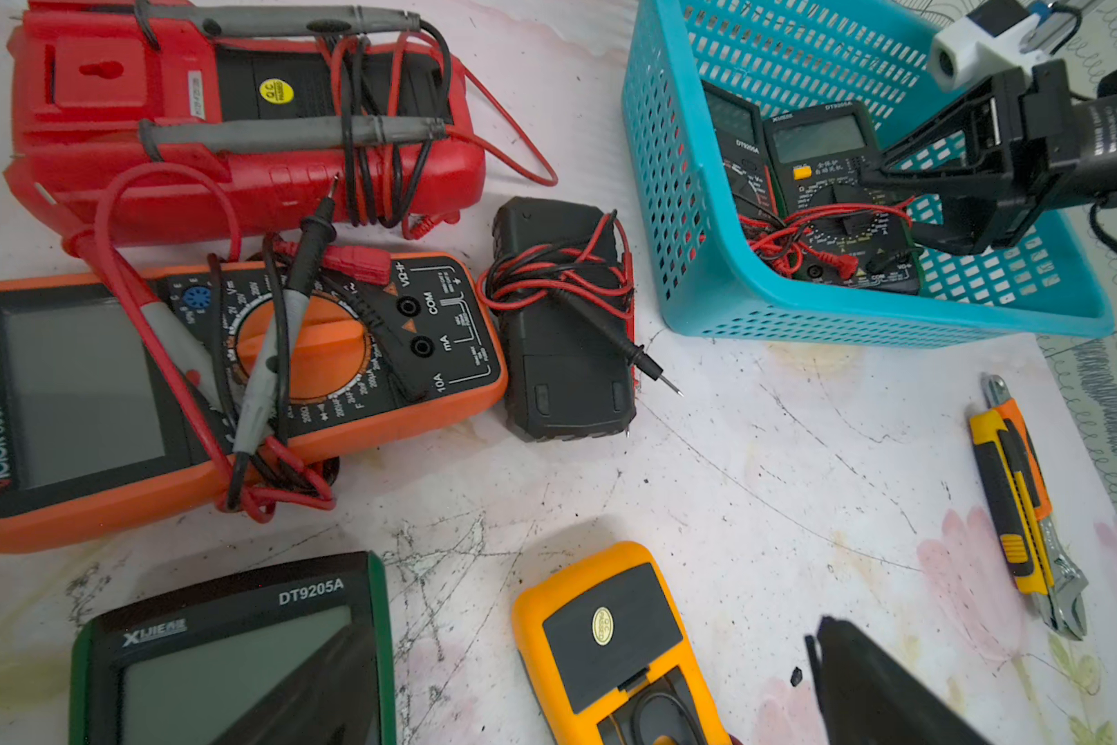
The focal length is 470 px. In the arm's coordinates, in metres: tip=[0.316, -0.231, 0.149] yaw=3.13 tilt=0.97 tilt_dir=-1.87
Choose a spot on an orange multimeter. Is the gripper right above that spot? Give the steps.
Orange multimeter: at (599, 630)
Where the gripper would land: (484, 636)
Offset right in the image ~ 0.041 m
Offset up in the image ~ 0.002 m
Image right, in the arm's axes = (cos(yaw), sin(yaw)) = (cos(3.13), sin(3.13)) = (-1.000, 0.012)
Image up, in the arm's axes = (-sin(yaw), cos(yaw)) = (-0.012, -1.000)
Move = offset right * image right + offset up * image up = 0.041 * (-1.000, 0.012) + 0.002 * (-0.012, -1.000) = (-0.041, -0.002) m
Goal = tip + move = (0.316, -0.231) + (-0.041, -0.002) = (0.275, -0.233) m
Length of the move = sqrt((-0.041)**2 + (-0.002)**2) = 0.041 m
Lined up (within 0.02 m)? 0.041 >= 0.02, so no
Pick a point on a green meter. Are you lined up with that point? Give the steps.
Green meter: at (235, 679)
Where the gripper would land: (484, 636)
Offset right in the image ~ -0.085 m
Offset up in the image ~ -0.010 m
Image right, in the arm's axes = (cos(yaw), sin(yaw)) = (cos(3.13), sin(3.13)) = (-1.000, 0.012)
Image up, in the arm's axes = (-sin(yaw), cos(yaw)) = (-0.012, -1.000)
Move = offset right * image right + offset up * image up = -0.085 * (-1.000, 0.012) + (-0.010) * (-0.012, -1.000) = (0.085, 0.009) m
Goal = tip + move = (0.316, -0.231) + (0.085, 0.009) = (0.401, -0.222) m
Length of the move = sqrt(0.085**2 + 0.009**2) = 0.085 m
Lined up (within 0.02 m)? 0.085 >= 0.02, so no
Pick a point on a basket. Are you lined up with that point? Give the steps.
Basket: at (797, 45)
Where the gripper would land: (484, 636)
Offset right in the image ~ 0.191 m
Offset up in the image ~ 0.389 m
Image right, in the arm's axes = (cos(yaw), sin(yaw)) = (cos(3.13), sin(3.13)) = (-1.000, 0.012)
Image up, in the arm's axes = (-sin(yaw), cos(yaw)) = (-0.012, -1.000)
Move = offset right * image right + offset up * image up = 0.191 * (-1.000, 0.012) + 0.389 * (-0.012, -1.000) = (-0.196, -0.387) m
Goal = tip + move = (0.316, -0.231) + (-0.196, -0.387) = (0.120, -0.618) m
Length of the move = sqrt((-0.196)**2 + (-0.387)**2) = 0.434 m
Lined up (within 0.02 m)? 0.434 >= 0.02, so no
